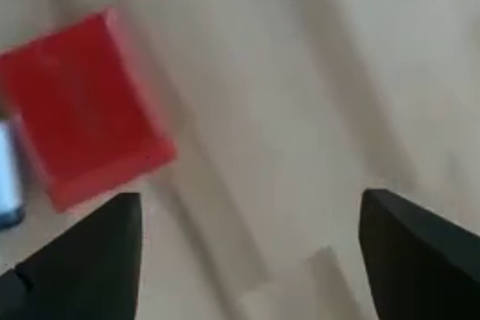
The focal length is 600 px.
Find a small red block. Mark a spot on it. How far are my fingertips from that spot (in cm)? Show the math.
Where the fingertips would meet: at (266, 225), depth ≈ 10.9 cm
Small red block: at (77, 135), depth ≈ 19.0 cm
Forward = object depth - fingertip depth = 19.0 - 10.9 = 8.1 cm
Right of the fingertips ≈ -5.2 cm
Down from the fingertips ≈ -1.5 cm
Distance = √(forward² + right² + down²) = √(8.1² + (-5.2)² + (-1.5)²) = 9.7 cm
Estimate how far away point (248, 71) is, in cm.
22.6
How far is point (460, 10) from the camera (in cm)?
24.0
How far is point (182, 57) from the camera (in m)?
0.220
